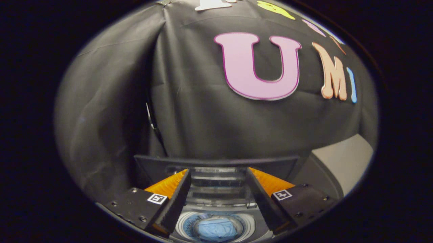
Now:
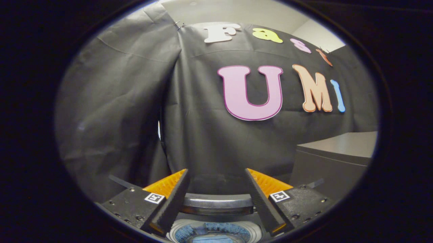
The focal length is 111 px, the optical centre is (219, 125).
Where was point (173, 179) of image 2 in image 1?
on the gripper
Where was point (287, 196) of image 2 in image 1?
on the gripper
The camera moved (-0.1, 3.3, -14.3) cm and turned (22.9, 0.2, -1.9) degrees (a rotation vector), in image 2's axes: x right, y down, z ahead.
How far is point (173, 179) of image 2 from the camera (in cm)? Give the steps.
Match in image 1: it moves with the camera, so can't triangulate
Depth by eye ≈ 10.8 cm
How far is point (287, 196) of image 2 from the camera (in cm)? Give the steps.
Match in image 1: it moves with the camera, so can't triangulate
Depth by eye ≈ 5.6 cm
